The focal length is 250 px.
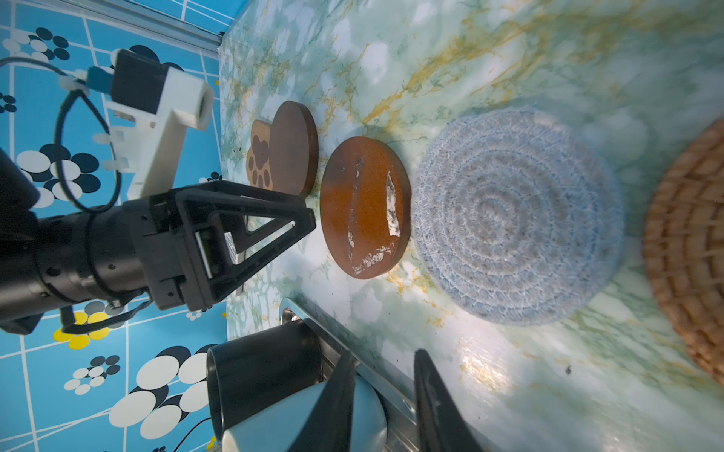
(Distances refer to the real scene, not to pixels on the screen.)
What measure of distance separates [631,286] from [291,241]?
0.185 metres

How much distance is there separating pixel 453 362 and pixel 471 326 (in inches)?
1.16

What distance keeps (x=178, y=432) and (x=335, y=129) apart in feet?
2.945

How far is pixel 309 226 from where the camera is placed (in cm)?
18.7

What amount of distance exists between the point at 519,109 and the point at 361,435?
22.8 cm

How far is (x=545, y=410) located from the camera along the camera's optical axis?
0.413ft

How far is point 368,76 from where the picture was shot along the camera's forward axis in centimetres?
20.4

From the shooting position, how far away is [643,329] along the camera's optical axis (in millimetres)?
99

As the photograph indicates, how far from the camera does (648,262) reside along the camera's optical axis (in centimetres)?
9.4

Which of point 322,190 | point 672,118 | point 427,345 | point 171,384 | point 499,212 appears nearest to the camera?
point 672,118

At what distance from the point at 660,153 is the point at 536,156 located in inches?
1.57

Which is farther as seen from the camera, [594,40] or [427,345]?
[427,345]

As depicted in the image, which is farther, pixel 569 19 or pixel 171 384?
pixel 171 384

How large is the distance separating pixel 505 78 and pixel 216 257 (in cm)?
19.4

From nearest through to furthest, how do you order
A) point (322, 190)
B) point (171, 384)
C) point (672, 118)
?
point (672, 118) < point (322, 190) < point (171, 384)

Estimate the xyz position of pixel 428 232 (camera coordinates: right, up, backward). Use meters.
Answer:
(0.030, -0.008, -0.163)

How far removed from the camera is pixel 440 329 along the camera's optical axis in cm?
16.9

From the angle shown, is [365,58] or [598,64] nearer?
[598,64]

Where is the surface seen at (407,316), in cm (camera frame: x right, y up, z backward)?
(1.9, -6.8, -18.9)

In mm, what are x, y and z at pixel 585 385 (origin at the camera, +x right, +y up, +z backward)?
(91, -71, -114)

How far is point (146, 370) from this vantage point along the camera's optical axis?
0.602m

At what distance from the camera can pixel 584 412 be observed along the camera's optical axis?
0.115 m

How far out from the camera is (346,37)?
221 millimetres
